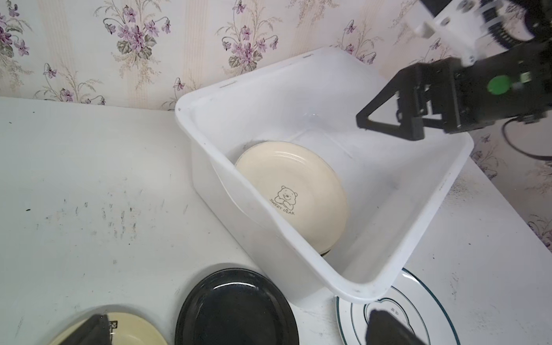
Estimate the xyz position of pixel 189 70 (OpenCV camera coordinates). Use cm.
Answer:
(-17.8, -19.5, 52.8)

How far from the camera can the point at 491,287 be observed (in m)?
0.511

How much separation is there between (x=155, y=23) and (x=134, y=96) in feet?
0.469

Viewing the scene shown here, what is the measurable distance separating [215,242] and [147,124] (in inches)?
10.44

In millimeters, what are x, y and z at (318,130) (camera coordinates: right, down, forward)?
(94, -90, 639)

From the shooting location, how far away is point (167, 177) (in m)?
0.435

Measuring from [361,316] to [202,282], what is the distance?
9.17 inches

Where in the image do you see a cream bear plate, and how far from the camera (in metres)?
[291, 193], 0.476 metres

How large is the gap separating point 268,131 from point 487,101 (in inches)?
13.93

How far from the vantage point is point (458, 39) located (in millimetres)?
300

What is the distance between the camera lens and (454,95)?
27.2 centimetres

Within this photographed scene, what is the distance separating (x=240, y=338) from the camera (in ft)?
1.060

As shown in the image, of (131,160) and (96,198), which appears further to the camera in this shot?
(131,160)

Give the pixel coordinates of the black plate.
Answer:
[236, 342]

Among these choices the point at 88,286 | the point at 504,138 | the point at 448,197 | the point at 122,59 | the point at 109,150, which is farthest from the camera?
the point at 504,138

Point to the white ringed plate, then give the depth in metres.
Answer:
[412,312], 0.429 metres

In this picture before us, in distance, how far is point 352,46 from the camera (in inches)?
23.77

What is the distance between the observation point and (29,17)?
1.299 feet

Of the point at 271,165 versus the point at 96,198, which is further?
the point at 271,165

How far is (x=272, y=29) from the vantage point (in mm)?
533

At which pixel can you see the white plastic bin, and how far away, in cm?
[195,135], 31.1 cm
